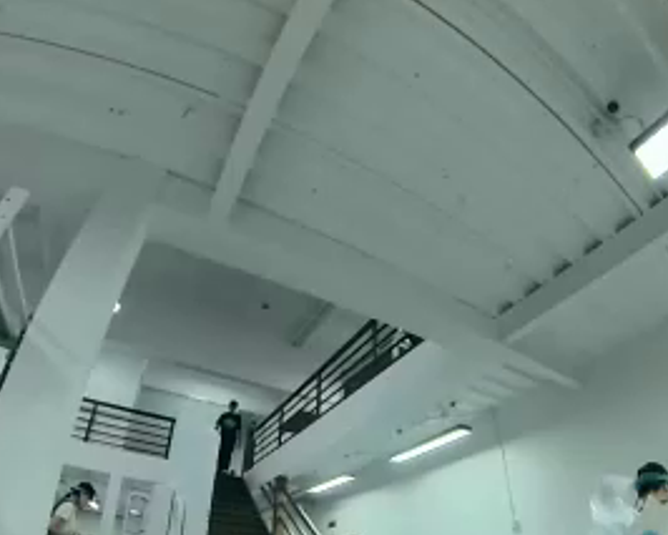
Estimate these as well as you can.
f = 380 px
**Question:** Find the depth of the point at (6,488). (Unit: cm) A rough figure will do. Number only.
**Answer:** 74

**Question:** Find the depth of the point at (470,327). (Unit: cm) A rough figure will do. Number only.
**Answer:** 250

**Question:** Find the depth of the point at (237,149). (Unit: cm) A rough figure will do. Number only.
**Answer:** 167

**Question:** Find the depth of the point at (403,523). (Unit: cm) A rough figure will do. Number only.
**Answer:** 398

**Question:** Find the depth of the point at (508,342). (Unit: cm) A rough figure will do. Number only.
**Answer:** 258

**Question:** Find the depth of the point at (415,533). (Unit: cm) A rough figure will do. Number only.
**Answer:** 374

